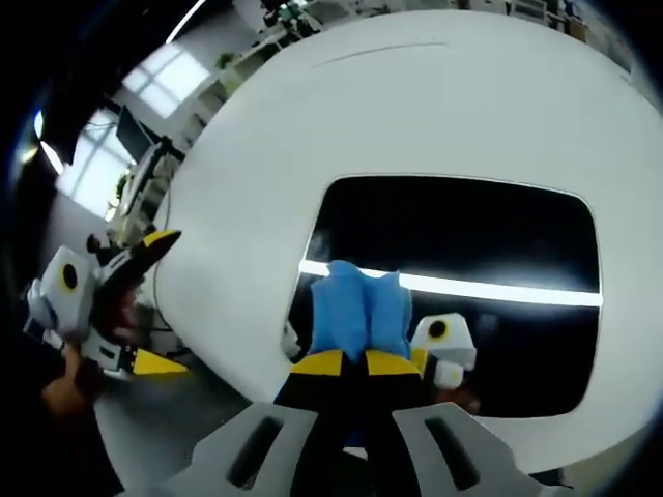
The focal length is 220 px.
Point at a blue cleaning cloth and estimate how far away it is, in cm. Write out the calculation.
Pixel: (363, 313)
Edge pixels: (314, 310), (410, 313)
Size in the image = sqrt((410 - 314)^2 + (313 - 310)^2) = 96 px
Actual size: about 5.3 cm
Depth = focal length * actual size / size in the image = 220 * 5.3 / 96 = 12.1 cm
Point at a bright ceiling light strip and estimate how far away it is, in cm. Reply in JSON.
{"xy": [422, 284], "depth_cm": 13.0}
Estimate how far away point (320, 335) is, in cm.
11.4
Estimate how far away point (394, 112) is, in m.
0.20
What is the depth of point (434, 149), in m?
0.17
